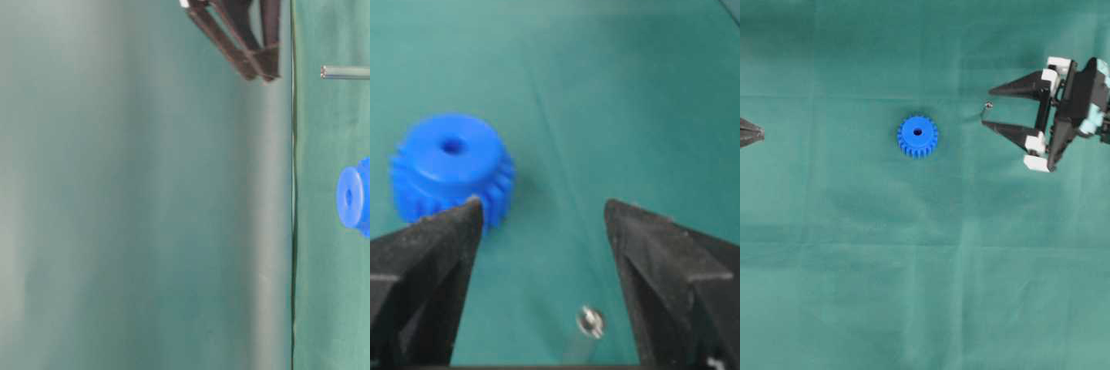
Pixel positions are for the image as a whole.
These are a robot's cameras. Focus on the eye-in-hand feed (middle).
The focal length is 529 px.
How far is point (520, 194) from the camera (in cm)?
31.3
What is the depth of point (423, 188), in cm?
26.2
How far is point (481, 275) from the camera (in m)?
0.271
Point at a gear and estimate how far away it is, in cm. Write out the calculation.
Pixel: (452, 171)
Opposite edges: (391, 162), (513, 179)
Size in pixels = √((513 − 391)² + (179 − 162)²) = 123 px
Actual size ≈ 6.5 cm
Depth = focal length × actual size ÷ size in pixels = 529 × 6.5 ÷ 123 = 28.0 cm
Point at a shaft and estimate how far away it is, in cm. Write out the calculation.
Pixel: (590, 322)
Opposite edges: (573, 334), (598, 342)
Size in pixels = √((598 − 573)² + (342 − 334)²) = 26 px
Actual size ≈ 1.2 cm
Depth = focal length × actual size ÷ size in pixels = 529 × 1.2 ÷ 26 = 24.4 cm
